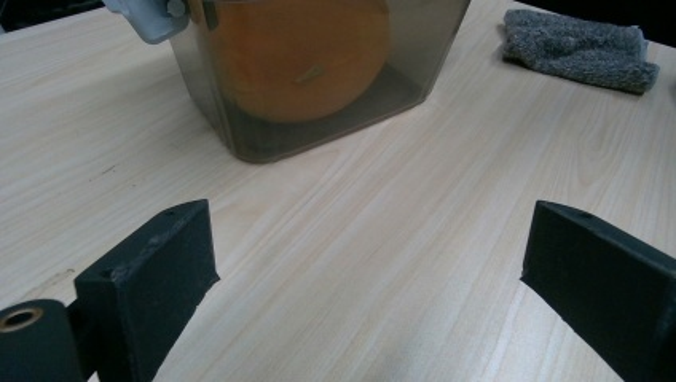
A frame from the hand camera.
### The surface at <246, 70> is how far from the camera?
Roughly 0.192 meters.

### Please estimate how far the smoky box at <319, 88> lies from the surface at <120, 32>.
Approximately 0.287 meters.

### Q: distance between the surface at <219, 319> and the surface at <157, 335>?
Estimated: 0.119 meters.

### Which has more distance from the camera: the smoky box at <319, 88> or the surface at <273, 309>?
The smoky box at <319, 88> is farther.

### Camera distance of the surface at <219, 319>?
Roughly 0.178 meters.

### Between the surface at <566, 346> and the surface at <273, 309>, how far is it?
approx 0.156 meters

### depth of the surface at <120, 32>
Roughly 0.374 meters.

